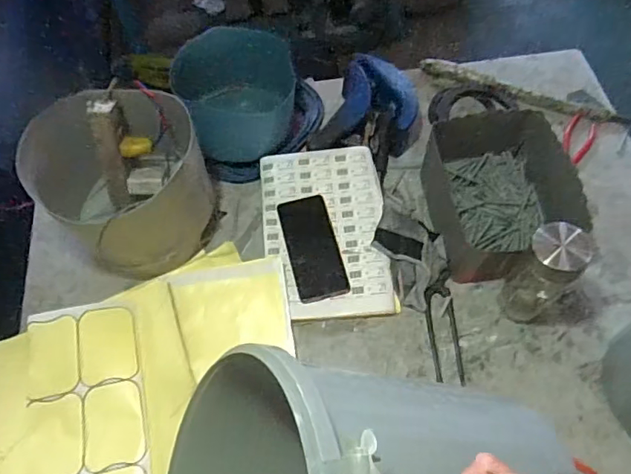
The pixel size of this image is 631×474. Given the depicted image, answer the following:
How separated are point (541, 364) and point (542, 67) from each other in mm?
620

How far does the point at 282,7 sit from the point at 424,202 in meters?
1.311

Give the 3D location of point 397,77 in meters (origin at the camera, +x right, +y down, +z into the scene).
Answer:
(0.143, -0.278, 0.896)

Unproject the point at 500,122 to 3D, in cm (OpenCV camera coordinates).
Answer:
(29.9, -18.5, 82.9)

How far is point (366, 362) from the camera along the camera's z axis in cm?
75.2

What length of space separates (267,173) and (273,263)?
17.3 centimetres

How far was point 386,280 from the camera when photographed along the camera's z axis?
30.51 inches

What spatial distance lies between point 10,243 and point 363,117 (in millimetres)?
721

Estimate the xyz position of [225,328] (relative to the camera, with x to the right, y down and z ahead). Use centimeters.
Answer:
(-13.0, 13.3, 74.4)

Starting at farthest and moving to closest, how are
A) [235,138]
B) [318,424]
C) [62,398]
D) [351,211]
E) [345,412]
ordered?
[235,138]
[351,211]
[62,398]
[345,412]
[318,424]

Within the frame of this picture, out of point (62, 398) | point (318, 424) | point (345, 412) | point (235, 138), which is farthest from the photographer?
point (235, 138)

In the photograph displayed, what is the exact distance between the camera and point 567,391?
72.3cm

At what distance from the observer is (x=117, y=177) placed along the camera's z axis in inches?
30.20

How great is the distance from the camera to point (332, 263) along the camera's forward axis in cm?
79.0

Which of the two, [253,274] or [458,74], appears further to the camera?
[458,74]

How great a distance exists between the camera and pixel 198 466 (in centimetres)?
43.5

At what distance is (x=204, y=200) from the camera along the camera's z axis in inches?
30.12

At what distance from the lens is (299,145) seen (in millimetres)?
931

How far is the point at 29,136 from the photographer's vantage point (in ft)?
2.245

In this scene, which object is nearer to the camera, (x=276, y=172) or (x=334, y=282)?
(x=334, y=282)

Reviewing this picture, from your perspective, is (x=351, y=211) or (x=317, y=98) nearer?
(x=351, y=211)

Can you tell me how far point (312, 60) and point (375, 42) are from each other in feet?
0.848

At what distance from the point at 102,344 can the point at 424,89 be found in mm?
738
